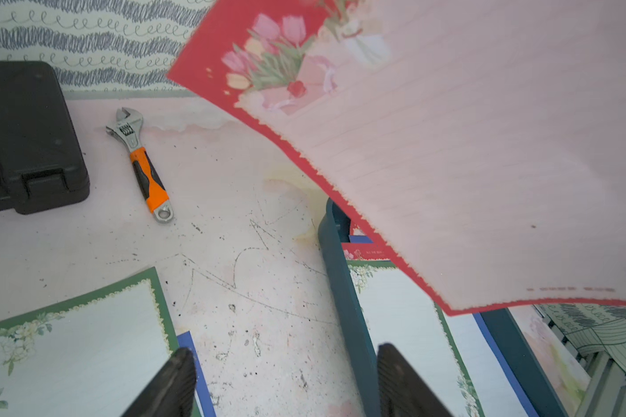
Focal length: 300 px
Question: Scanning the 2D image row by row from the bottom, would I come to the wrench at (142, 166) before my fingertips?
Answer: No.

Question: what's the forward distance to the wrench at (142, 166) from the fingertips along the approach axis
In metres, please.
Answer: 0.318 m ahead.

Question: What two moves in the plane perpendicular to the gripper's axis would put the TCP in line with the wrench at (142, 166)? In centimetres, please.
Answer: Move 19.6 cm to the left and 6.5 cm down.

